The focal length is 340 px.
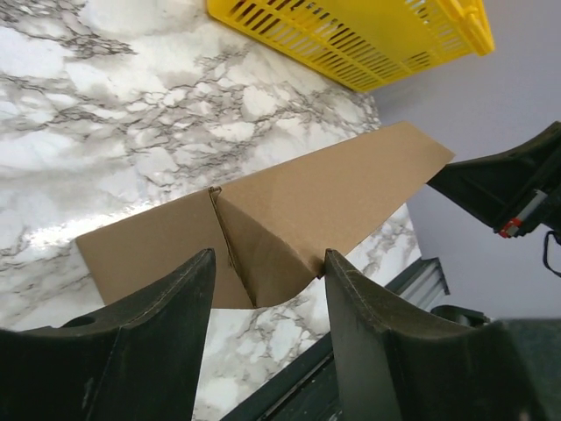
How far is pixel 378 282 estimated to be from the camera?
1.974ft

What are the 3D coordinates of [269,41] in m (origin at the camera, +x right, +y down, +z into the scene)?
(-0.019, -0.251, 0.496)

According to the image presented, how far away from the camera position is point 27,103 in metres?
0.270

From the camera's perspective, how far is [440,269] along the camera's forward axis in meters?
0.805

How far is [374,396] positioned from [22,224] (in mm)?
279

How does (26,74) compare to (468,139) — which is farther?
(468,139)

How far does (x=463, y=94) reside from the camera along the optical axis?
2.269ft

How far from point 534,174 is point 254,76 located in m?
0.356

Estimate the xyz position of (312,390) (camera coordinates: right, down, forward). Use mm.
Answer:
(37, 221, 428)

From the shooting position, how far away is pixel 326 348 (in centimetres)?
46.5

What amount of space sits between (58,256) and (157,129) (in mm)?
155

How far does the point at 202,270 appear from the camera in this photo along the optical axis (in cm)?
12.6

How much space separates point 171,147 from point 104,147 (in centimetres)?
6.8

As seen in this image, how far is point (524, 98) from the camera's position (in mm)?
630

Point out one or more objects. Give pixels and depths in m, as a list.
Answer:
- paper box [308,202]: 0.183 m
- marble worktop [131,114]: 0.334 m
- yellow basket [368,35]: 0.500 m

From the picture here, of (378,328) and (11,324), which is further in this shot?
(11,324)

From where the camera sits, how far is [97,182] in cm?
29.6

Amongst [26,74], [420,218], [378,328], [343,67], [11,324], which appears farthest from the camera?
[420,218]
